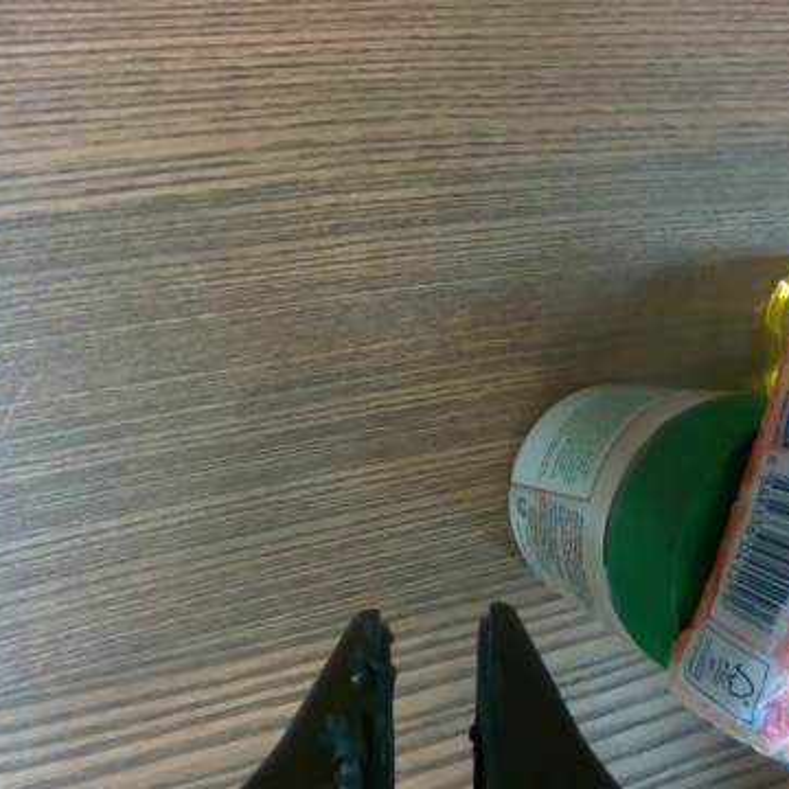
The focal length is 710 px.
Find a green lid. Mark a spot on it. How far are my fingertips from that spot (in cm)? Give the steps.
Where the fingertips would meet: at (430, 648), depth ≈ 9.5 cm
Green lid: at (678, 494), depth ≈ 14.0 cm
Forward = object depth − fingertip depth = 14.0 − 9.5 = 4.5 cm
Right of the fingertips ≈ 4.8 cm
Down from the fingertips ≈ -1.4 cm
Straight-line distance = √(forward² + right² + down²) = √(4.5² + 4.8² + (-1.4)²) = 6.7 cm
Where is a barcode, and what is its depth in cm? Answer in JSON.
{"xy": [774, 549], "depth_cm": 11.9}
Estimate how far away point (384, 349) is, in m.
0.20
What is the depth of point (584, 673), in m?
0.23
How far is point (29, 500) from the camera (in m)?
0.18
